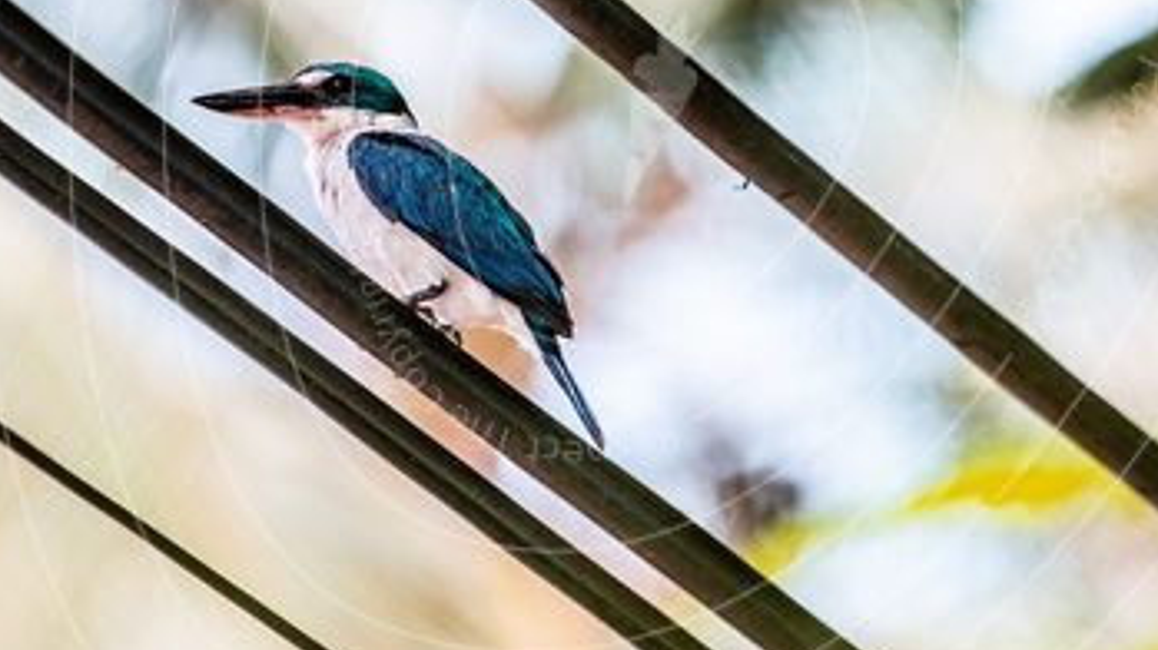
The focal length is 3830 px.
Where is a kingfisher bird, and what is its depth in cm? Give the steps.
Pixel: (416, 213)
Opposite edges: (270, 84), (598, 422)
Apparent span = sqrt((598 - 270)^2 + (422 - 84)^2) = 471 px
Actual span ≈ 18.3 cm
Distance from the camera = focal length * actual span / apparent span = 3830 * 18.3 / 471 = 148.8 cm
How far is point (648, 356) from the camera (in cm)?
149.4
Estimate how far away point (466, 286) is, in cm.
147.9
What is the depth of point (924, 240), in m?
1.508
